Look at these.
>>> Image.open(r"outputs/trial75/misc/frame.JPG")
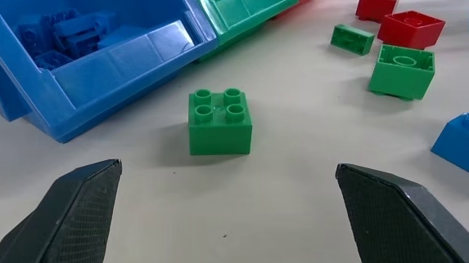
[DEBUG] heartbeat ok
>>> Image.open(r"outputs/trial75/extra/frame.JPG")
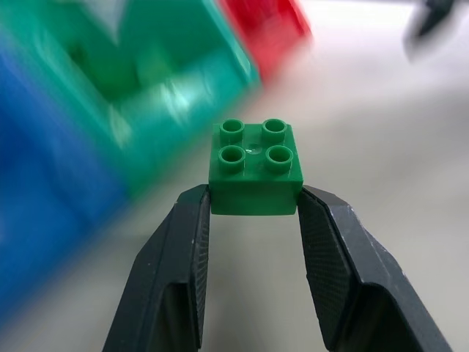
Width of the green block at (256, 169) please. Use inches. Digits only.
1.3

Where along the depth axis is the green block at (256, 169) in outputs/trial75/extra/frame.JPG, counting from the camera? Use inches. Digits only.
3.9

